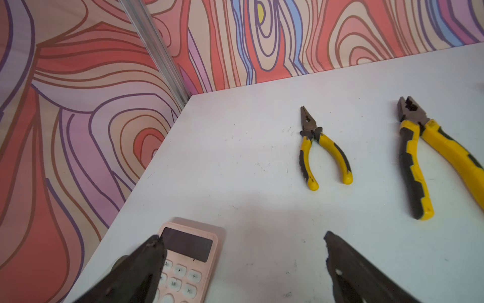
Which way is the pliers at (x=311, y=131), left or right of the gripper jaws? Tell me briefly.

Right, that's it.

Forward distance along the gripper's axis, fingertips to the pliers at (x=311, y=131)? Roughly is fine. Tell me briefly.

It's 19 centimeters.

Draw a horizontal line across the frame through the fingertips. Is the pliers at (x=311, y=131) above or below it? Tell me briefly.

In the frame, the pliers at (x=311, y=131) is above the fingertips.

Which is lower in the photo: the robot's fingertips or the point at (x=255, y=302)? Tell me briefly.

In the photo, the point at (x=255, y=302) appears lower than the robot's fingertips.

